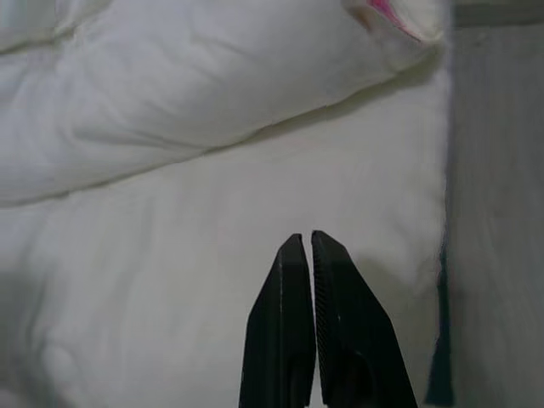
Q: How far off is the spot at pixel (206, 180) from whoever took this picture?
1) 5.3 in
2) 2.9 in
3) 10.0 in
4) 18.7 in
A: 3) 10.0 in
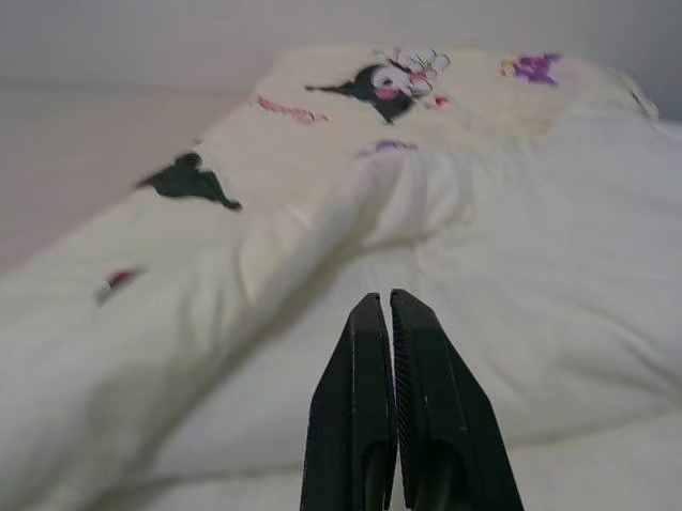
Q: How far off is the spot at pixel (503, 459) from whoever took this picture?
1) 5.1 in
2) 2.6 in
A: 2) 2.6 in
